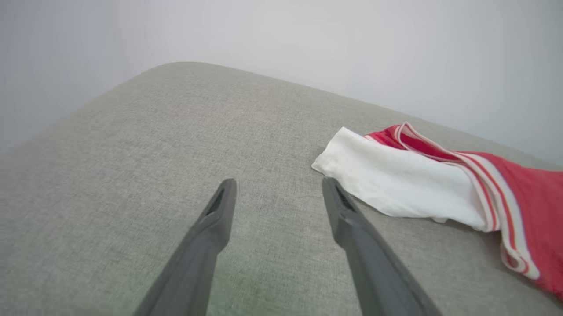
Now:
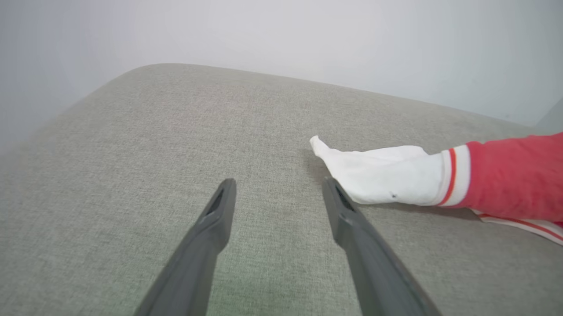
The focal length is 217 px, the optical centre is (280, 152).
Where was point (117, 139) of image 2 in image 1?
[138, 141]
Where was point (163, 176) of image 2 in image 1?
[183, 190]
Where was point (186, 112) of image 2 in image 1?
[212, 119]
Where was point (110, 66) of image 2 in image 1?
[139, 58]
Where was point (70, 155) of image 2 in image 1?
[89, 153]
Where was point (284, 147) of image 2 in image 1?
[314, 171]
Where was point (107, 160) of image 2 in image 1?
[126, 164]
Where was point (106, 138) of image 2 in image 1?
[127, 138]
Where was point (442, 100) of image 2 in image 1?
[476, 130]
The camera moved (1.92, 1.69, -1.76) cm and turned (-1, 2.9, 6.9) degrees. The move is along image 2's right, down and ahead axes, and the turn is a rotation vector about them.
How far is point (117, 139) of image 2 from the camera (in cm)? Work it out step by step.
Same point in image 1: (138, 141)
Lens distortion: small
With the camera's turn undone = (138, 141) rotated by (1, -2.9, -6.9) degrees = (121, 155)
Parallax in y = 155 − 139 = 16 px
Pixels from centre = 155 − 152 = 3 px
Depth = (focal length × move down − pixels from centre × move ahead) / parallax = (217 × 1.69 − 3 × (-1.76)) / 16 = (366.73 − (-5.28)) / 16 = 372.01 / 16 = 23.3 cm
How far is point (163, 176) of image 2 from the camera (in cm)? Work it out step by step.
Same point in image 1: (183, 190)
Lens distortion: small
With the camera's turn undone = (183, 190) rotated by (1, -2.9, -6.9) degrees = (175, 199)
Parallax in y = 199 − 176 = 23 px
Pixels from centre = 199 − 152 = 47 px
Depth = (focal length × move down − pixels from centre × move ahead) / parallax = (217 × 1.69 − 47 × (-1.76)) / 23 = (366.73 − (-82.72)) / 23 = 449.45 / 23 = 19.5 cm
